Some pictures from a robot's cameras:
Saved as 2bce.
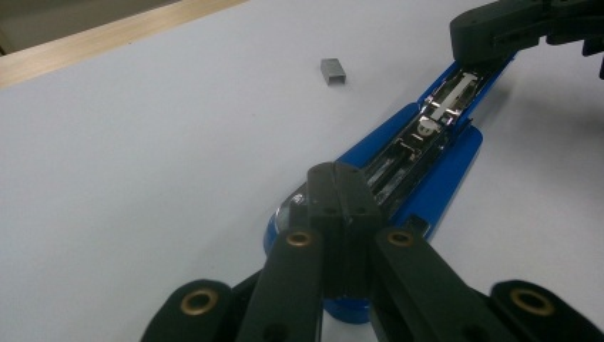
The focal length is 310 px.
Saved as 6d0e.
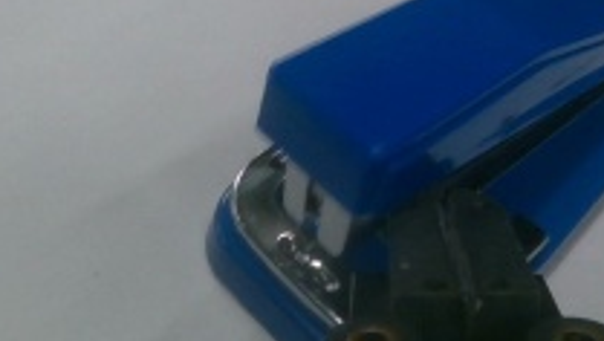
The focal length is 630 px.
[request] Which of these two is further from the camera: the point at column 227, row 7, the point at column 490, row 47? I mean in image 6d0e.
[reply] The point at column 227, row 7.
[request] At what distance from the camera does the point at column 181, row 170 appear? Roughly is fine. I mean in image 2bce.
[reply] I'd estimate 162 mm.
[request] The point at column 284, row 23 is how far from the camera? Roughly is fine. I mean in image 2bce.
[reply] The point at column 284, row 23 sits about 289 mm away.
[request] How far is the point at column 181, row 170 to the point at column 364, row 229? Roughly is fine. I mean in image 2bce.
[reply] Approximately 117 mm.
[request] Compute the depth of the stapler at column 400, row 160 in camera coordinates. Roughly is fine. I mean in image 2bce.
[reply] Estimated at 128 mm.
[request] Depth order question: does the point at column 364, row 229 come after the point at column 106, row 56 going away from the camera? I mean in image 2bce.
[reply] No
